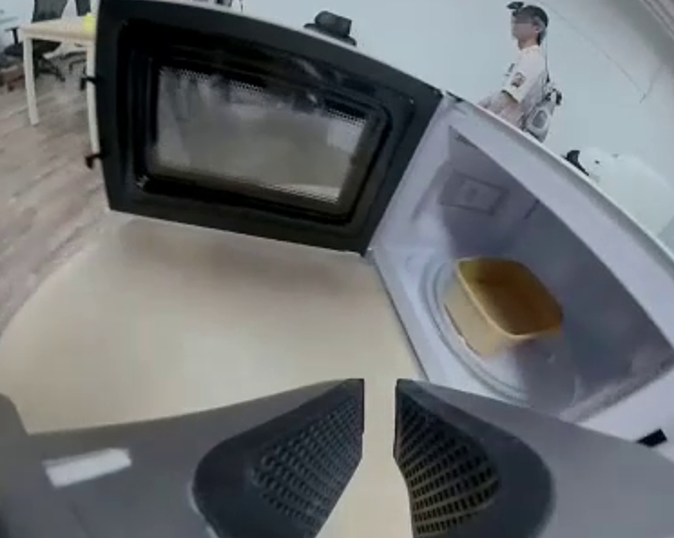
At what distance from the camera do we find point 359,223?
0.374 metres

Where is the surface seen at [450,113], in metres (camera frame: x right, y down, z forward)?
(0.116, -0.168, 0.249)

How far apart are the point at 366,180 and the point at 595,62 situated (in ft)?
11.119

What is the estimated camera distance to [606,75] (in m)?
1.569

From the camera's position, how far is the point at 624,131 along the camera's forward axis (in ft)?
5.904

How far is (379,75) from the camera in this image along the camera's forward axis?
22.4cm

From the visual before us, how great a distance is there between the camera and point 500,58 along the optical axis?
191.1cm

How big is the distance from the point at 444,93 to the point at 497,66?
9.368 feet

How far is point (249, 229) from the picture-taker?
1.164 ft

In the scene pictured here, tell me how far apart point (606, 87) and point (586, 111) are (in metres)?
0.358

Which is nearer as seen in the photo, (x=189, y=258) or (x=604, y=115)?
(x=189, y=258)

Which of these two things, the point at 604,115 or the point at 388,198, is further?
the point at 604,115

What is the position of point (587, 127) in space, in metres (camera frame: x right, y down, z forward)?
(2.644, -1.538, 1.965)

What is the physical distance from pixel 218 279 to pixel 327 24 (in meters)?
2.814

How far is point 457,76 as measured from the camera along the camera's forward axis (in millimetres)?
2158

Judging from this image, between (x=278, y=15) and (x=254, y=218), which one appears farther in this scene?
(x=278, y=15)

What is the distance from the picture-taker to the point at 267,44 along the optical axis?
0.200 m

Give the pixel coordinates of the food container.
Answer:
(504,303)
